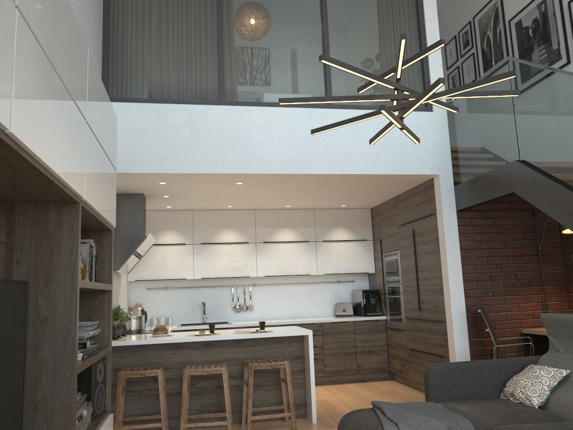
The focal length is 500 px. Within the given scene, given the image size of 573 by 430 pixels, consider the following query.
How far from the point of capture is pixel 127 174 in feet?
15.6

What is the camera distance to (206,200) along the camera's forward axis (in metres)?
6.19

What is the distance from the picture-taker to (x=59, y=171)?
75.4 inches

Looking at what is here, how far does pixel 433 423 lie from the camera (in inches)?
114

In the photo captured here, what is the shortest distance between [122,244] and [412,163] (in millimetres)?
3225

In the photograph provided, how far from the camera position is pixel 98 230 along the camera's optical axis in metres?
3.27

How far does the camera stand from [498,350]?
15.0ft

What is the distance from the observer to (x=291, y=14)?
534 cm

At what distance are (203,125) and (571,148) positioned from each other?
3.21 metres

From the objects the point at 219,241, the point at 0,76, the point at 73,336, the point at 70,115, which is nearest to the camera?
the point at 0,76

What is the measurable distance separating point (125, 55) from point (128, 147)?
3.17 ft

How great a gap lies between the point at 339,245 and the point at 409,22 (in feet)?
10.2

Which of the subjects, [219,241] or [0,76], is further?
[219,241]

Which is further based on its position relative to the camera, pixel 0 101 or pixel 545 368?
pixel 545 368

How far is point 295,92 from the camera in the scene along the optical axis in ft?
17.1

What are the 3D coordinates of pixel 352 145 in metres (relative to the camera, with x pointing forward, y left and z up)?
(5.17, -0.69, 0.72)

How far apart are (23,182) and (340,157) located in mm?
3618

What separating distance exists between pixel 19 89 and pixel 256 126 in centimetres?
360

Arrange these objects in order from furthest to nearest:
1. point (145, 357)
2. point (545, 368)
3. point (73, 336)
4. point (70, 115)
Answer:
point (145, 357), point (545, 368), point (73, 336), point (70, 115)

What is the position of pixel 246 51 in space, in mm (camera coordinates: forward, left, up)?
(5177, 417, 1702)

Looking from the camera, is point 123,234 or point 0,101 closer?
point 0,101

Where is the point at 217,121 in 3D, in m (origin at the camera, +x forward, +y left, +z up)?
(4.94, 0.69, 0.93)

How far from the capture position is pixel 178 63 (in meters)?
5.02
